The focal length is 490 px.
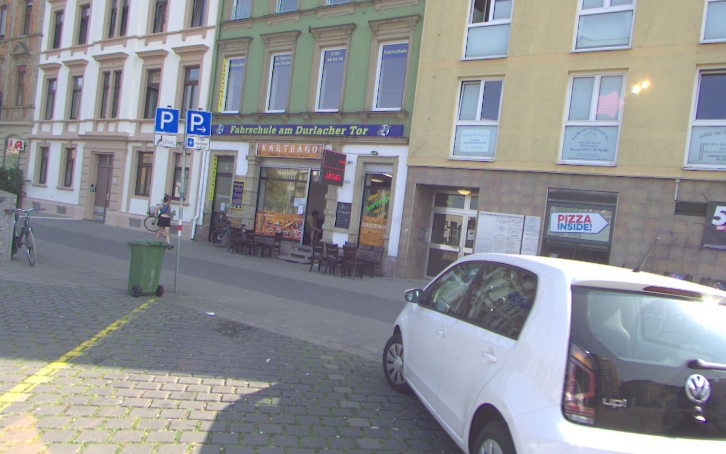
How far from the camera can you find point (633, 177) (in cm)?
1123

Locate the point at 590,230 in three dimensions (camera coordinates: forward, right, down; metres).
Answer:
(11.75, 5.58, 0.10)

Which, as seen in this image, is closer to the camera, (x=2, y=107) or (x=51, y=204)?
(x=51, y=204)

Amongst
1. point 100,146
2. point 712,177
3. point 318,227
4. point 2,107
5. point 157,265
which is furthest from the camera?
point 2,107

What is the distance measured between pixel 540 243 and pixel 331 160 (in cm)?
659

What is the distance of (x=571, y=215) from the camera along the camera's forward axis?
12.0 metres

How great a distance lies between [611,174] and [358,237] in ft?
25.0

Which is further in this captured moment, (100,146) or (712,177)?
(100,146)

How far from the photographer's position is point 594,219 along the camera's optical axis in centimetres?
1171

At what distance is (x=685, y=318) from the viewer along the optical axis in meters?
2.31

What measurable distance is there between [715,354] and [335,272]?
37.9ft

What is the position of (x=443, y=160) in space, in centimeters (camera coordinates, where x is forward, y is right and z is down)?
(1386, 230, -181)

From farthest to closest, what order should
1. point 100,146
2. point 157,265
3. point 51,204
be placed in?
point 51,204, point 100,146, point 157,265

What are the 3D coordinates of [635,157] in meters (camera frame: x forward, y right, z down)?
(11.16, 6.37, -1.57)

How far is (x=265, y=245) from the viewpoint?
16474 millimetres

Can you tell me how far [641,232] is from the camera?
36.4 feet

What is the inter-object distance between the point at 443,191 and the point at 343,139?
11.7ft

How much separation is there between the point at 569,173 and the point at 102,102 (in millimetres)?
21628

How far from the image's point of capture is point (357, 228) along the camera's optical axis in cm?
1571

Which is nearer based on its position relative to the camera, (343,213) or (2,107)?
(343,213)

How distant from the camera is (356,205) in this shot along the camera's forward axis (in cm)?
1568

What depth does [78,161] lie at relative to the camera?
81.6ft

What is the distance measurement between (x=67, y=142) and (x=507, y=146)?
2246 centimetres
